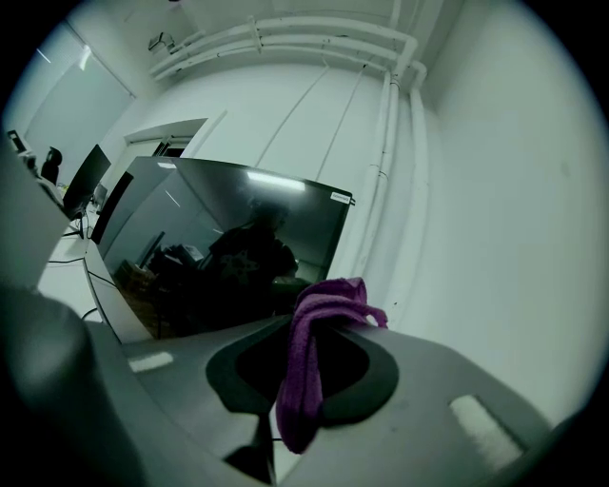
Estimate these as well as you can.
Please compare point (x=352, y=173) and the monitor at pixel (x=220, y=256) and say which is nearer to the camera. monitor at pixel (x=220, y=256)
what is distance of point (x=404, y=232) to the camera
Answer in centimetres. 49.5
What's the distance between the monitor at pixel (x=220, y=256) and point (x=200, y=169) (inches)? 6.3
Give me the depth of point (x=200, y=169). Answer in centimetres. 19.3
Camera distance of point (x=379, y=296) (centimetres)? 47.2
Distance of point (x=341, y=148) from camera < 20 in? nope
